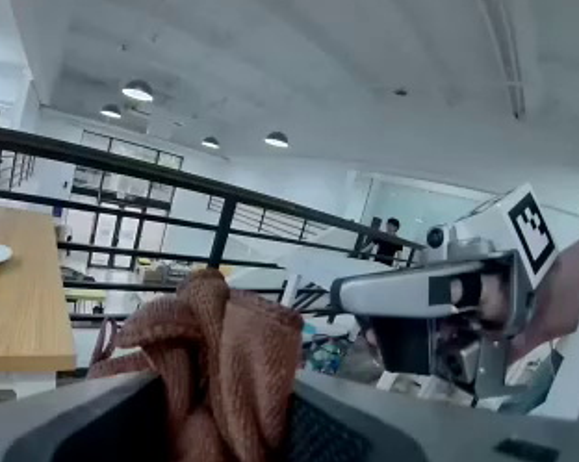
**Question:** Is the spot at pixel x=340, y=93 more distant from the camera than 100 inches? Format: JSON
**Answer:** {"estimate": true}

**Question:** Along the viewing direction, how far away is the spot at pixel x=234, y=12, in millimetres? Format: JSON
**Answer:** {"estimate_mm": 3309}

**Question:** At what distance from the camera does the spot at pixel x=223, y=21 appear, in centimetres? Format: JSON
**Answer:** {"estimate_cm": 348.7}

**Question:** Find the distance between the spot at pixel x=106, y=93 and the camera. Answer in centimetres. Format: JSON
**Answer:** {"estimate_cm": 491.0}

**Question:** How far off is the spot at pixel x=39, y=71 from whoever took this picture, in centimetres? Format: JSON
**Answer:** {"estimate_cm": 288.9}

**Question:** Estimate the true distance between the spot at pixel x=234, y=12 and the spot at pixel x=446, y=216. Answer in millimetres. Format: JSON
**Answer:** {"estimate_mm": 5288}

